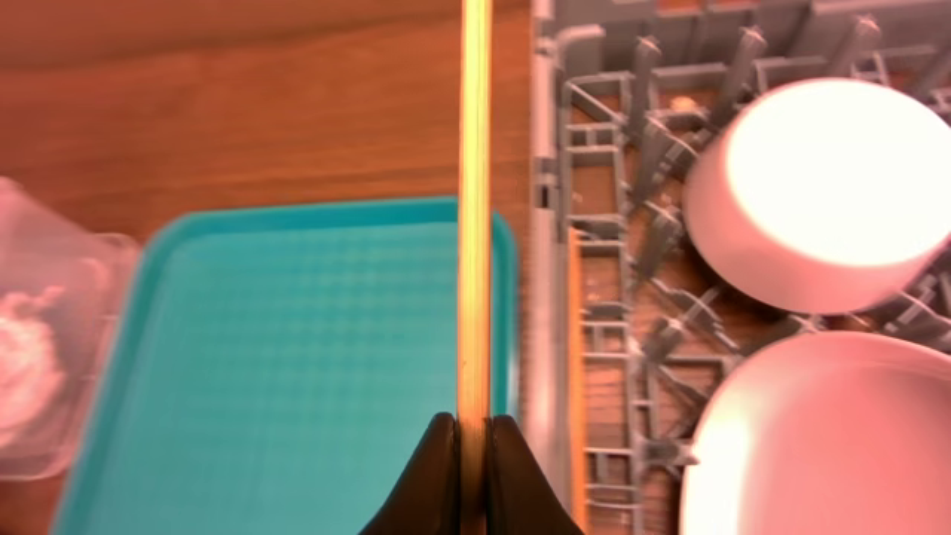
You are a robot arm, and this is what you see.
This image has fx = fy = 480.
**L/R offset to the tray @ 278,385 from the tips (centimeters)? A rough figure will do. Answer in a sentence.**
The off-center distance of the tray @ 278,385 from the gripper centerline is 13 cm to the left.

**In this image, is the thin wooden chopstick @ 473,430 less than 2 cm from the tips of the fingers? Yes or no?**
yes

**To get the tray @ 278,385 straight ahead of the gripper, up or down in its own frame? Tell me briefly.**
Move down.

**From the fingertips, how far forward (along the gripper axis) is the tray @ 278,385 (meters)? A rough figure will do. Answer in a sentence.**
In the gripper's forward direction, the gap from the tips to the tray @ 278,385 measures 0.20 m.

